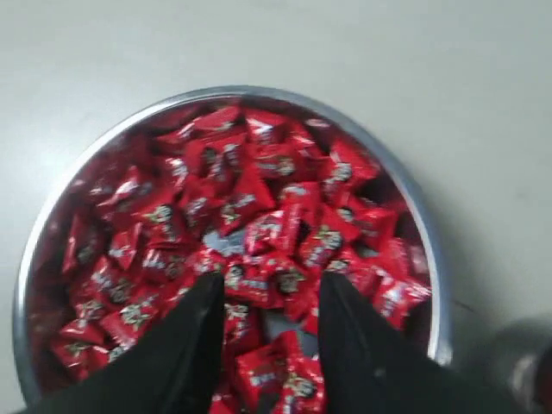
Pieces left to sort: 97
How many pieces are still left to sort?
97 pieces
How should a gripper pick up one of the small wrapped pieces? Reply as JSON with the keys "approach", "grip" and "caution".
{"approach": "from above, over a piece that lies clear of the others", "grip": "gentle pinch on the sides", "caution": "avoid tearing the wrapper or hitting the rim"}
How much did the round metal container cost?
The photo can't show what the container cost, so I can't tell.
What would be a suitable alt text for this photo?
A round metal container of small red-wrapped pieces on a pale surface, with dark gripper fingers in the foreground.
For the log: distance between the point @ (260,216) and pixel (269,314)? (in meters)
That's roughly 0.056 meters.
